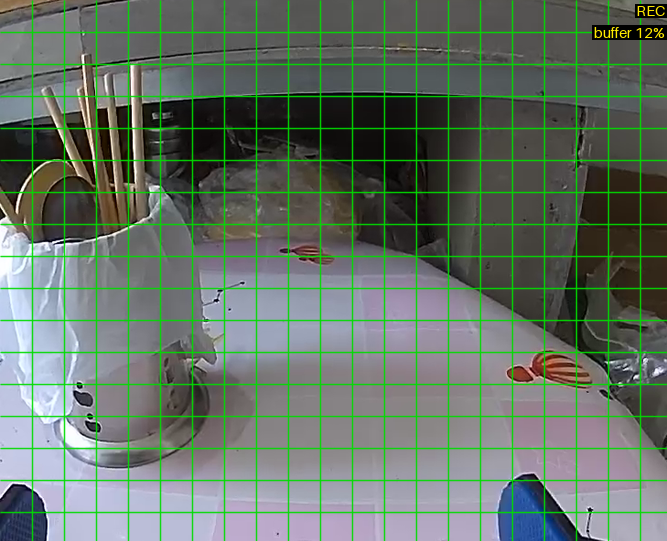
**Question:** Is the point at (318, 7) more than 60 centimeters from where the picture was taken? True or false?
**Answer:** False

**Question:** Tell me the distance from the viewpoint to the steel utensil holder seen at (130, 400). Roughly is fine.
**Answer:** 34 centimeters

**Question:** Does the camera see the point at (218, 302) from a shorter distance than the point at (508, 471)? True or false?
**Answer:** False

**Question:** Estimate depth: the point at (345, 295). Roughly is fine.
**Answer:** 55 centimeters

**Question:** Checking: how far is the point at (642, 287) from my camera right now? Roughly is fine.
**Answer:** 85 centimeters

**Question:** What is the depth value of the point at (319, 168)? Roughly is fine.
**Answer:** 71 centimeters

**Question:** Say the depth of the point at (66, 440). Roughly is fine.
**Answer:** 36 centimeters

